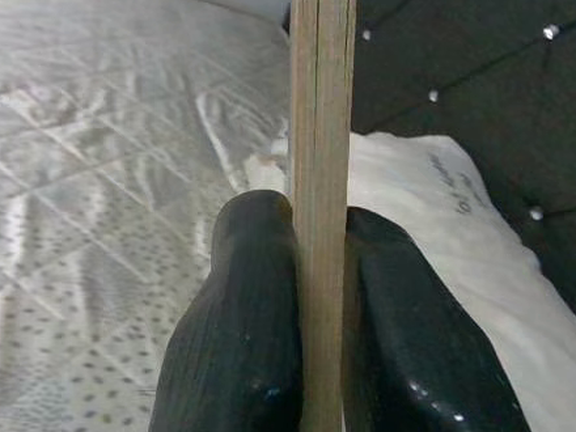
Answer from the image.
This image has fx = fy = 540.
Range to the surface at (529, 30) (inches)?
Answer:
About 29.5 inches.
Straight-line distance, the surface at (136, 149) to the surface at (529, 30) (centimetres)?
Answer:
About 58.3 centimetres.
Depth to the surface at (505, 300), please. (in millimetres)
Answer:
About 507 millimetres.
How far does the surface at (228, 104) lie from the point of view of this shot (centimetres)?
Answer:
About 97.1 centimetres.
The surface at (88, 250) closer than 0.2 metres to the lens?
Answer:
No.
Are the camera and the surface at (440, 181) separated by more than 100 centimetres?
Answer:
No.
